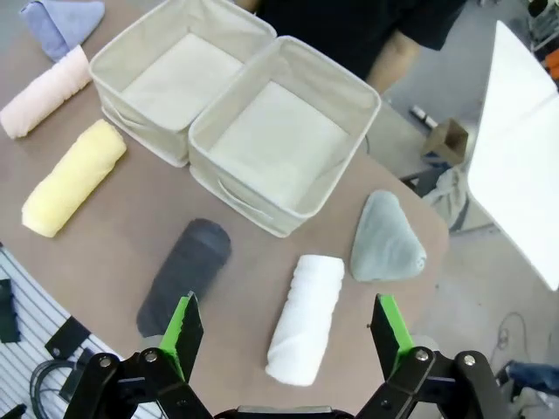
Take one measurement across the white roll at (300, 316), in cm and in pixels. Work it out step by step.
True size ≈ 8.0 cm
Edge pixels: (282, 311), (329, 326)
Size in pixels = √((329 - 282)² + (326 - 311)²) = 49 px
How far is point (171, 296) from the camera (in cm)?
43.8
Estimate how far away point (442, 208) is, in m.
1.216
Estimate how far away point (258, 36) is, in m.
0.534
